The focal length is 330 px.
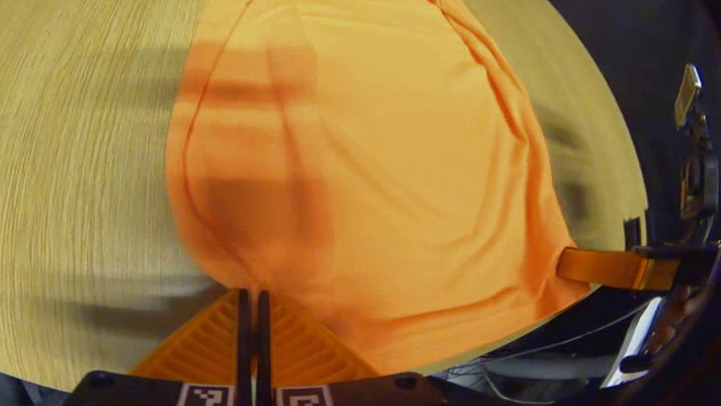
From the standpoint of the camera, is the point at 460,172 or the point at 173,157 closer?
the point at 173,157

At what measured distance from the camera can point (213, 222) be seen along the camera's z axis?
0.516ft

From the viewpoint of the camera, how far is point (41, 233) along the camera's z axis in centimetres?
11.2

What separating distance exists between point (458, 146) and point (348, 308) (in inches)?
6.01

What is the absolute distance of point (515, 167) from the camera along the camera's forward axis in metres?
0.26

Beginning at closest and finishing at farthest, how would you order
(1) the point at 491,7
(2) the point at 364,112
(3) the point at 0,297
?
(3) the point at 0,297 < (2) the point at 364,112 < (1) the point at 491,7

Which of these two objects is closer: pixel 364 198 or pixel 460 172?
pixel 364 198

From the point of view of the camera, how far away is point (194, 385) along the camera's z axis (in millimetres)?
66

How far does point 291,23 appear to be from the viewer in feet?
0.70

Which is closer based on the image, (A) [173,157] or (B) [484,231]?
(A) [173,157]

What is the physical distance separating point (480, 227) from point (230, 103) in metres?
0.20

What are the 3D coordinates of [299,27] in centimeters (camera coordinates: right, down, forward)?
(-3.8, -15.4, 21.5)

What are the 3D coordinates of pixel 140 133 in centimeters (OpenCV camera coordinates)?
(-12.6, -4.5, 15.1)

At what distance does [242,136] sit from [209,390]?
154 mm

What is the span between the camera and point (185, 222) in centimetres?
15.0

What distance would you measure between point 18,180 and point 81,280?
83mm

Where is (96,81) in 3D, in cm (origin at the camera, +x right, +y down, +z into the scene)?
(-16.6, -8.8, 14.3)

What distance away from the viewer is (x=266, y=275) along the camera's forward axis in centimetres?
16.0

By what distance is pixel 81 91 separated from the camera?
5.38 inches

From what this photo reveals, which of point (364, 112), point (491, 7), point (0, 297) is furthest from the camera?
point (491, 7)

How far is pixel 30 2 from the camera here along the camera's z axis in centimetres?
11.7

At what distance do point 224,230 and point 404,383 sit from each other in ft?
0.41

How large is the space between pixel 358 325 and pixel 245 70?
0.639 feet
